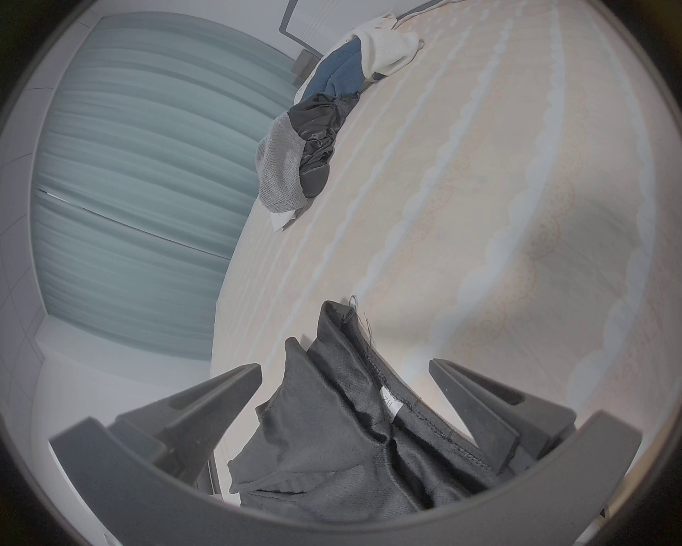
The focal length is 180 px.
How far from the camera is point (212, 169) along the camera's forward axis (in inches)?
43.96

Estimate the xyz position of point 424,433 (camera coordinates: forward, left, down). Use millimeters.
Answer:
(82, -50, 96)

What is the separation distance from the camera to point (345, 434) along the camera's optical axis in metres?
0.12

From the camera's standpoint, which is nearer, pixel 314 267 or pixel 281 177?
pixel 314 267

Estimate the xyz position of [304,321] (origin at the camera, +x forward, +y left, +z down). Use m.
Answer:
(0.221, 0.045, 0.060)

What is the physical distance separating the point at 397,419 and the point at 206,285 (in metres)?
2.04

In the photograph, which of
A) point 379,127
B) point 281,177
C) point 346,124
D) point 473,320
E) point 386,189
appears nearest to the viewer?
point 473,320

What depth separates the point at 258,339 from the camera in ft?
1.09

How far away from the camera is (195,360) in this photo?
2.05 metres

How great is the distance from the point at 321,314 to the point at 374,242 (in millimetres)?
82

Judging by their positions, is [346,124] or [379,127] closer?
[379,127]

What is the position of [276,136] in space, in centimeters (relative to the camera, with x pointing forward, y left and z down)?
(27.1, 11.3, -24.1)

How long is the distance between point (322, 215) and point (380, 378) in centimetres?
22.0

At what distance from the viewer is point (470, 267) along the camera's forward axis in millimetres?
97

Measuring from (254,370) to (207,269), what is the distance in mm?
1881

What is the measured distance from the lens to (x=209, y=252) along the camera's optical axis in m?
1.44

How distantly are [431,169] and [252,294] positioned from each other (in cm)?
46.5

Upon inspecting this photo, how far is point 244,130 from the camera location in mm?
1069

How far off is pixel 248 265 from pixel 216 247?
3.836 ft

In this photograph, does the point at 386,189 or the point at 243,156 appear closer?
the point at 386,189

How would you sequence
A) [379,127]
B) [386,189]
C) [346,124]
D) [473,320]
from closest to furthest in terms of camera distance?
[473,320]
[386,189]
[379,127]
[346,124]

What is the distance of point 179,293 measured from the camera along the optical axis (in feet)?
4.96

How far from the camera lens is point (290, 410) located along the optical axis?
182 mm
